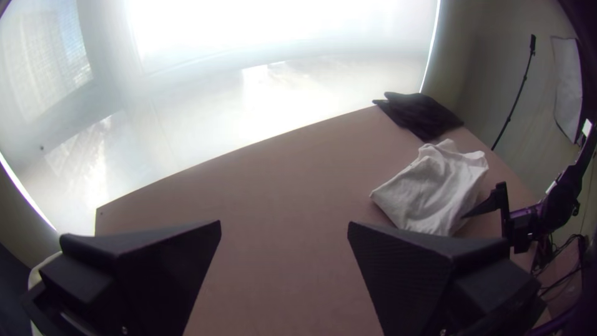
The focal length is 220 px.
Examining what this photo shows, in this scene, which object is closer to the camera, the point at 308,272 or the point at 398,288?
the point at 398,288

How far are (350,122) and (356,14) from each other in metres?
0.381

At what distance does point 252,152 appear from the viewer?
51.3 cm

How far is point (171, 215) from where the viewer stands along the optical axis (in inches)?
14.66

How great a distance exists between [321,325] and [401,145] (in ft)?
1.604

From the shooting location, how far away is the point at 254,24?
1.485ft

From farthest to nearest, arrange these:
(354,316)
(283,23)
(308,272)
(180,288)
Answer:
1. (283,23)
2. (308,272)
3. (354,316)
4. (180,288)

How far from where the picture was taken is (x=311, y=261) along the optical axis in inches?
12.90

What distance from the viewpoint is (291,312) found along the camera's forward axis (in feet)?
0.873

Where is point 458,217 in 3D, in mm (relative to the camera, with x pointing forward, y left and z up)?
(323, -309, -91)

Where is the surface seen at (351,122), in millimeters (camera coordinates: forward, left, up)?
(618, -159, 136)

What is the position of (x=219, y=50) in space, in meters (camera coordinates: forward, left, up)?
(0.456, 0.193, 0.298)

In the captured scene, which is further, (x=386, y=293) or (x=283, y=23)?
(x=283, y=23)

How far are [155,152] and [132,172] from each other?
4.23 inches

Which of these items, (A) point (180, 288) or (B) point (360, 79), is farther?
(B) point (360, 79)

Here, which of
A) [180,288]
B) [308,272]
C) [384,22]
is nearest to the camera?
[180,288]

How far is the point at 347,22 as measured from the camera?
1.880 ft

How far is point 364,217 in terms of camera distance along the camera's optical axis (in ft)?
1.282

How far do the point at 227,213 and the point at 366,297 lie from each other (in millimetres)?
288

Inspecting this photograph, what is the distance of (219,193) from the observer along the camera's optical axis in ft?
1.375

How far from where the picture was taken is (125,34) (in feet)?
0.961

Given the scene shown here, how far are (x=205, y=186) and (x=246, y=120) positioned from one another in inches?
11.01

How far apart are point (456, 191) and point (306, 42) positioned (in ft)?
1.825
